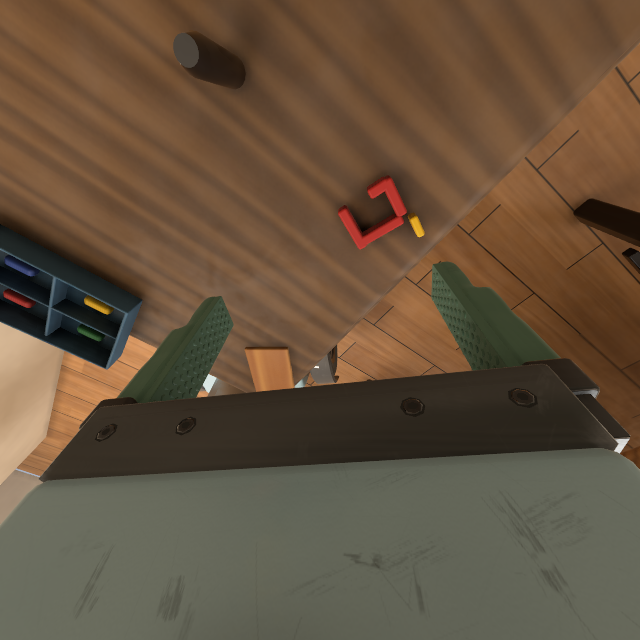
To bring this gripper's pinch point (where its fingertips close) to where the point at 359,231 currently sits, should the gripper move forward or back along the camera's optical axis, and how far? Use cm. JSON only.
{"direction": "forward", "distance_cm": 7.6}

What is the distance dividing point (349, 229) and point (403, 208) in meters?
0.043

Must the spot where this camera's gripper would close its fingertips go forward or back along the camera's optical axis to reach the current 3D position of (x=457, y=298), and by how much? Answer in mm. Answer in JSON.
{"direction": "back", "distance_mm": 42}

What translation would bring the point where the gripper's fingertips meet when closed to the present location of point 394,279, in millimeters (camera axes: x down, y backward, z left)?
(-25, -112, -67)

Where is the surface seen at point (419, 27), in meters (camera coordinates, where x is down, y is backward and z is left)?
(-0.174, -0.169, -0.059)

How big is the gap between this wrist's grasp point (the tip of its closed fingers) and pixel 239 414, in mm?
96

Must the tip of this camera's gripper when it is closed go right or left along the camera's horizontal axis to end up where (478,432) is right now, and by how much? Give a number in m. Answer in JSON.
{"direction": "right", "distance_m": 0.026}

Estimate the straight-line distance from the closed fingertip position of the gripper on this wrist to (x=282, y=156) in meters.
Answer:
0.129

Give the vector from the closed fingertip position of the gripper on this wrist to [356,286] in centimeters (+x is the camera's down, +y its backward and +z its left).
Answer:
(-1.9, -11.7, -3.2)

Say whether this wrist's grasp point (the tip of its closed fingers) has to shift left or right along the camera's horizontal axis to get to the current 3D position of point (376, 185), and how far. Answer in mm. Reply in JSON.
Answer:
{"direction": "right", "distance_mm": 39}

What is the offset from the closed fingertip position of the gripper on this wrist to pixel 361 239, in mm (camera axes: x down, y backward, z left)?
(-53, -78, -31)

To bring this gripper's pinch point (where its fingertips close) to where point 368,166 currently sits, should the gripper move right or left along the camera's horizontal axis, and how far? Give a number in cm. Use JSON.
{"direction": "right", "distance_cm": 3.4}

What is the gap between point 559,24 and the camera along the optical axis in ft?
0.538

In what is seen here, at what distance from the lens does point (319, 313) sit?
0.290 m

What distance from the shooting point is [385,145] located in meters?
0.204

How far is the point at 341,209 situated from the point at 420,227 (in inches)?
2.50

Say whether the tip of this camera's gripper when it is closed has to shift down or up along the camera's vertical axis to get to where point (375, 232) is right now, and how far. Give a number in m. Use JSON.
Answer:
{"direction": "up", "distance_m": 0.057}

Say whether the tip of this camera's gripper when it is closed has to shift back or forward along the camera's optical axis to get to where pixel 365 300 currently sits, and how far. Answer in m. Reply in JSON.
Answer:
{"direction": "forward", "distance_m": 0.125}

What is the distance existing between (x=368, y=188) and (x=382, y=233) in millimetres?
35

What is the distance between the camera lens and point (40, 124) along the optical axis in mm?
212
